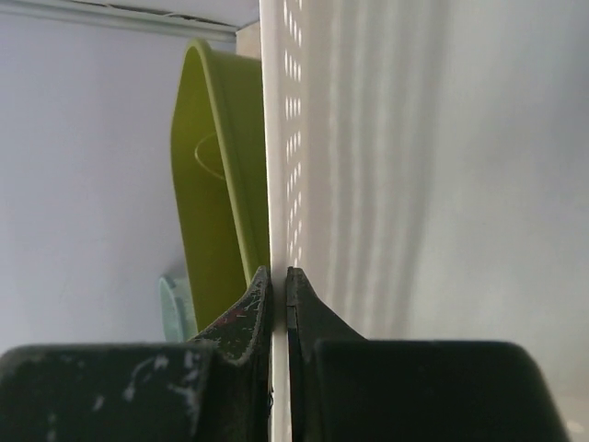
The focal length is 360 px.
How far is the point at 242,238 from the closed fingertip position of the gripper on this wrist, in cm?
15.6

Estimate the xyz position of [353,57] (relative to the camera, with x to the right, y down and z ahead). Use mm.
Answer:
(35, -98, 212)

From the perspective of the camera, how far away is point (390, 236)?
0.245 meters

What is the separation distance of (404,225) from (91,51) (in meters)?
0.736

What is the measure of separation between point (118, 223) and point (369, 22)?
0.769 m

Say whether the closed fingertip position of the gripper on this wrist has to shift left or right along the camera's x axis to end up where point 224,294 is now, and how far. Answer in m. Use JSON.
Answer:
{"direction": "left", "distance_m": 0.103}

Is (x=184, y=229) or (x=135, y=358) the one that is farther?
(x=184, y=229)

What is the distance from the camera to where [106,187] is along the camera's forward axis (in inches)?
30.98

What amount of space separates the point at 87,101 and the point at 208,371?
2.764ft

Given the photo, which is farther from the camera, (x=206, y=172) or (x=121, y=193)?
(x=121, y=193)

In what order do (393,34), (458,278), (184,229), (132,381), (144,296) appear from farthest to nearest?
1. (144,296)
2. (184,229)
3. (458,278)
4. (393,34)
5. (132,381)

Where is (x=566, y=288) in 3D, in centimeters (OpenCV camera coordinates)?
(17.3, 4.1, 22.6)

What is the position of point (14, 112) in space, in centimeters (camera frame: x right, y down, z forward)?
(-53.2, -21.1, 67.7)

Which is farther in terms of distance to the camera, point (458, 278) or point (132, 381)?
point (458, 278)

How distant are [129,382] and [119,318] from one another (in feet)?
3.236

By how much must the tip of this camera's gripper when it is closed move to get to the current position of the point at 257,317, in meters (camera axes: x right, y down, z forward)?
(-0.006, 0.003, -0.058)

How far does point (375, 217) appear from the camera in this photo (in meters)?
0.241

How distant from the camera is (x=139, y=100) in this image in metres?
0.761

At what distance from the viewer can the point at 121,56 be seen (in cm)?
72.1

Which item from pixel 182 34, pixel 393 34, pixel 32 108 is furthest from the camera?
pixel 182 34

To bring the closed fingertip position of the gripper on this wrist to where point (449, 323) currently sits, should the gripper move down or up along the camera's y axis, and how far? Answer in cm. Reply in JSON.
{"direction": "down", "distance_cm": 5.0}

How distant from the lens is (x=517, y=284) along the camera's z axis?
0.238 metres

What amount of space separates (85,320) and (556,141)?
965 mm

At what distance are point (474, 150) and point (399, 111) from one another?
0.053 metres

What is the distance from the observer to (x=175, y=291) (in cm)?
77.6

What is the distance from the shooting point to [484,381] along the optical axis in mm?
32

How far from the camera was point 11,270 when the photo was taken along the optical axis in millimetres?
755
